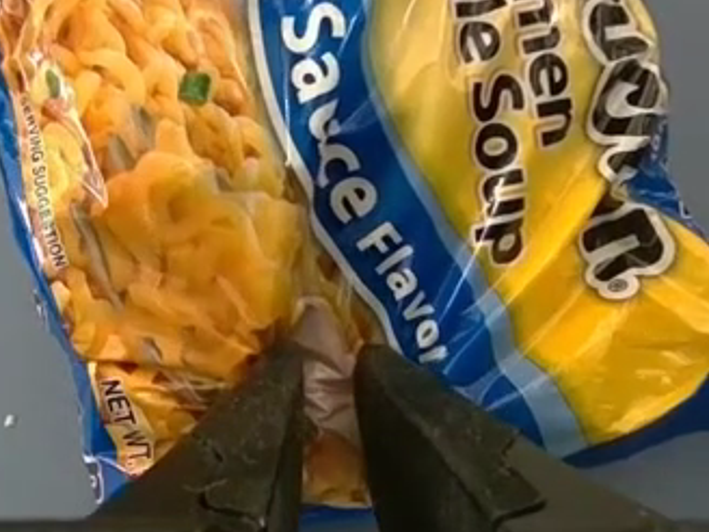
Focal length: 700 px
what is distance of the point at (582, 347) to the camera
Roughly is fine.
10 centimeters.

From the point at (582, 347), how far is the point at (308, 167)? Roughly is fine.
5 centimeters.

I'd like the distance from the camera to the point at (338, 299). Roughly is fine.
10 centimeters.

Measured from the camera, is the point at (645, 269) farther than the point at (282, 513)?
Yes.

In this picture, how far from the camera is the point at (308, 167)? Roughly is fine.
10 centimeters.

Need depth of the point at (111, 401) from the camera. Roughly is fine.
10 centimeters.

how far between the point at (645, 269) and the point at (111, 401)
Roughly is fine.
8 centimeters.

